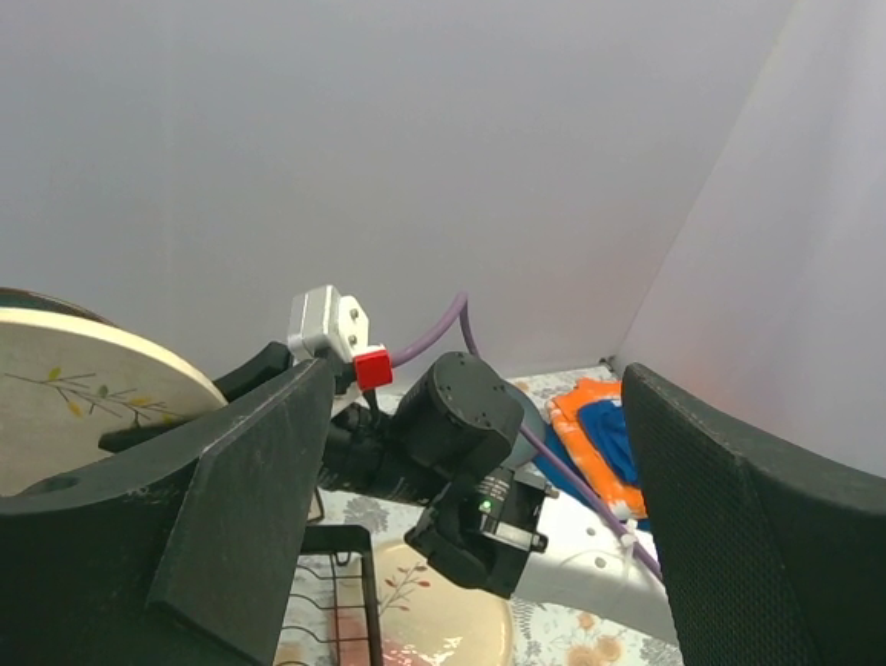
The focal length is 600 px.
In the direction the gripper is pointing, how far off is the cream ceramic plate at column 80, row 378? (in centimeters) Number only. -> 8.9
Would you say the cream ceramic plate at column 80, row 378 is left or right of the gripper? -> left
